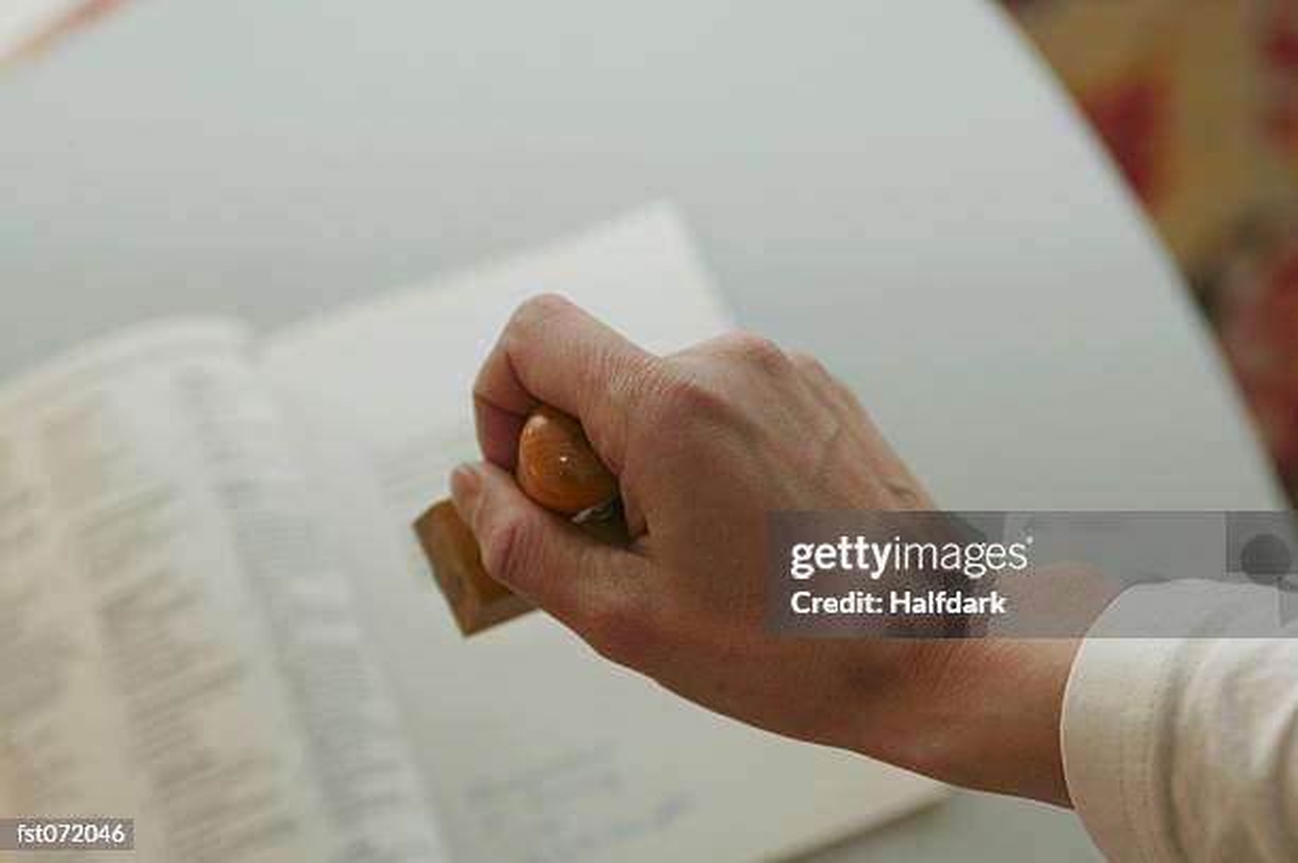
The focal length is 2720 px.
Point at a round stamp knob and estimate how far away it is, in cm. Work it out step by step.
Location: (560, 465)
Endpoints: (529, 416), (592, 505)
Apparent size = sqrt((592 - 529)**2 + (505 - 416)**2) = 109 px
Actual size ~ 2.7 cm
Distance = focal length * actual size / apparent size = 2720 * 2.7 / 109 = 67.4 cm
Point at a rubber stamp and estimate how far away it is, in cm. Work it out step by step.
Location: (541, 482)
Endpoints: (446, 599), (590, 446)
Apparent size = sqrt((590 - 446)**2 + (599 - 446)**2) = 210 px
Actual size ~ 5.3 cm
Distance = focal length * actual size / apparent size = 2720 * 5.3 / 210 = 68.6 cm
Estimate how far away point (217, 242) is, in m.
0.864
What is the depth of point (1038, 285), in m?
0.866
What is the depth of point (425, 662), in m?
0.774
